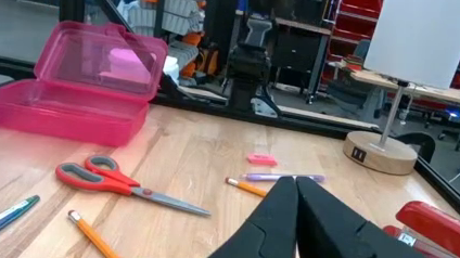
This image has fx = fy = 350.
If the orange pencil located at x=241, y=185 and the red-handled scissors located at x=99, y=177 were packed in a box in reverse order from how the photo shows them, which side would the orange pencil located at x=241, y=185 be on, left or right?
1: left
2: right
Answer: 1
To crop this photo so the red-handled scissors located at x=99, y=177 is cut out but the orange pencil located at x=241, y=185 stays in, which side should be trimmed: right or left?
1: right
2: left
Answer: 2
